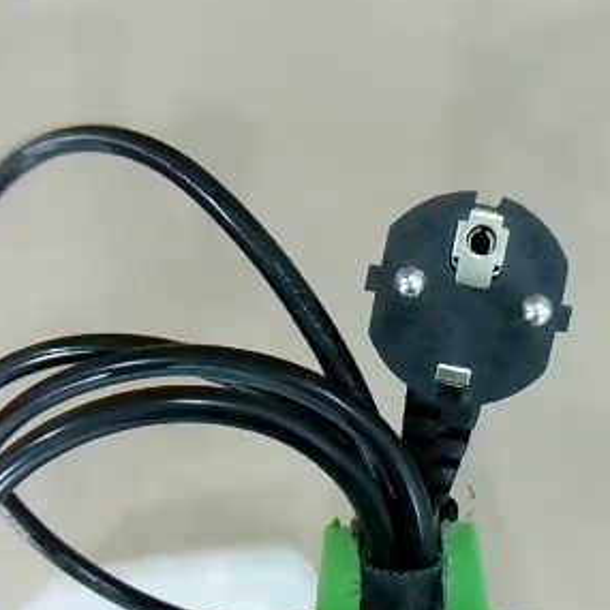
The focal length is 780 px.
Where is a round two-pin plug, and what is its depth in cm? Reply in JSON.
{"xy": [465, 290], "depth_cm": 13.0}
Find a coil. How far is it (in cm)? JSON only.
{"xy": [183, 407], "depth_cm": 13.7}
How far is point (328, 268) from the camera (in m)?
0.348
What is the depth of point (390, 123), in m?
0.320
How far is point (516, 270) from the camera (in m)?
0.128
